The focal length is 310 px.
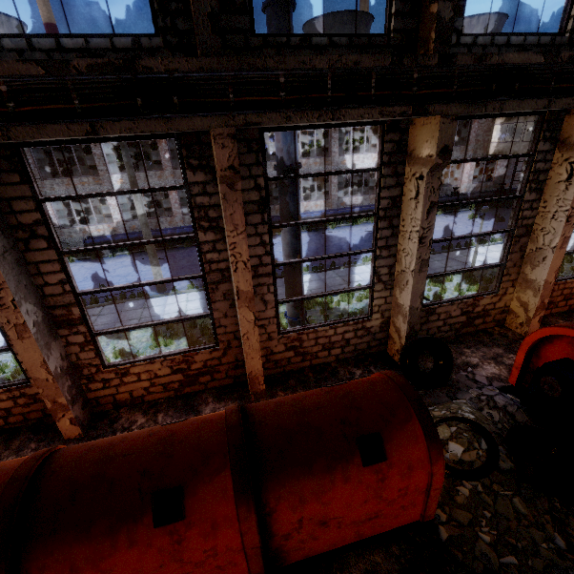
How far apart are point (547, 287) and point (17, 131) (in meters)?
13.0

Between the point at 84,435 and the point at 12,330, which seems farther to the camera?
the point at 84,435

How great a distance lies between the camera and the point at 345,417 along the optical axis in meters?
4.90

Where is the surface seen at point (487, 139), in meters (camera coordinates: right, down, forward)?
(18.86, -13.81, 29.10)

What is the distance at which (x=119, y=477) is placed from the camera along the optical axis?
419 centimetres

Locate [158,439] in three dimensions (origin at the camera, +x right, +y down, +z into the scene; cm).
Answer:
(-200, 237, 469)

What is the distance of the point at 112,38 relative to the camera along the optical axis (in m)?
5.26

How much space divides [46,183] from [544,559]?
2976 cm

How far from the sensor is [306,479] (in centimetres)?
439

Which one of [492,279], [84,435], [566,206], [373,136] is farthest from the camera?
[373,136]

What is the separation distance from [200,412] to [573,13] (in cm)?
1288

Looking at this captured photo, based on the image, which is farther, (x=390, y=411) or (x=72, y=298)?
(x=72, y=298)

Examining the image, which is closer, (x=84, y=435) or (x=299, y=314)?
(x=84, y=435)

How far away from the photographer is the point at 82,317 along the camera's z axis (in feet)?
22.9

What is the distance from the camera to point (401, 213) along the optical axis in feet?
25.9

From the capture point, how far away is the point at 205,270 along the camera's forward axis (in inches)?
285

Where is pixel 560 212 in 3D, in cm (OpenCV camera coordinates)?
(747, -204, 845)

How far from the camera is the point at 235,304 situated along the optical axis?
7.79m

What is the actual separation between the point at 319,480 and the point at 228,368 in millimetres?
4647

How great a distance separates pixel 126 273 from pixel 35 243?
45.3 ft

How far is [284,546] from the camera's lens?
15.0ft

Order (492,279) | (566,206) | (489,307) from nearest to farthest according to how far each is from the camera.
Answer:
(566,206), (489,307), (492,279)

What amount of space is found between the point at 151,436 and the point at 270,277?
4305 millimetres
